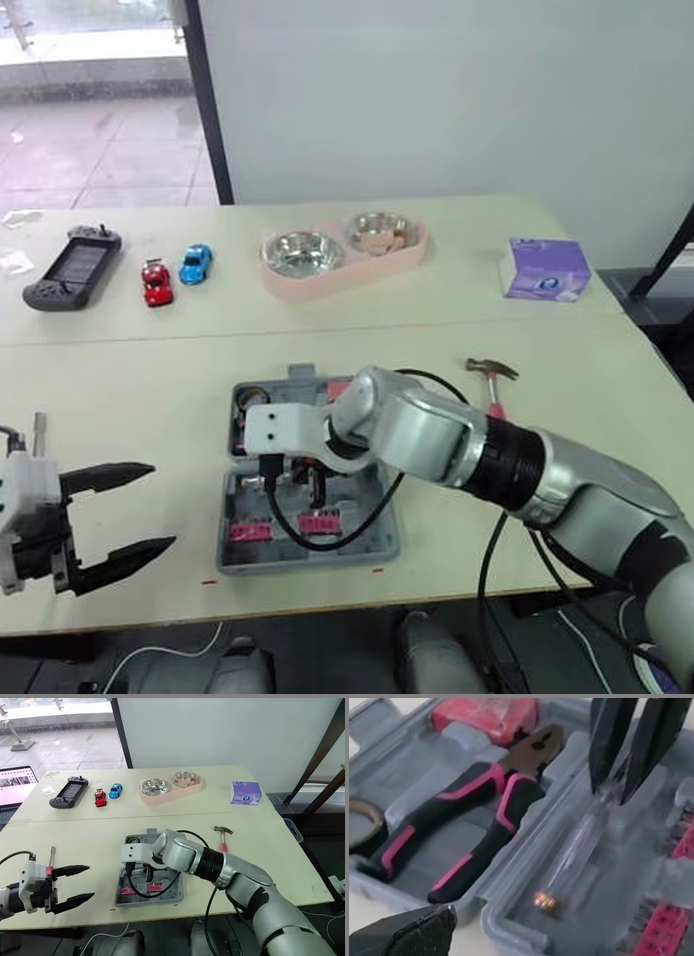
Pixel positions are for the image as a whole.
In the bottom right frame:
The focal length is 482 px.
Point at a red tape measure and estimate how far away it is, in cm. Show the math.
Location: (476, 710)
Edges: (447, 698), (536, 720)
Apparent span = √((536 - 447)² + (720 - 698)²) = 92 px
Actual span ≈ 6.2 cm
Depth = focal length × actual span / apparent span = 482 × 6.2 / 92 = 32.5 cm
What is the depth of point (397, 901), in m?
0.217
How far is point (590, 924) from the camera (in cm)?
22.9
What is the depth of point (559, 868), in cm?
24.2
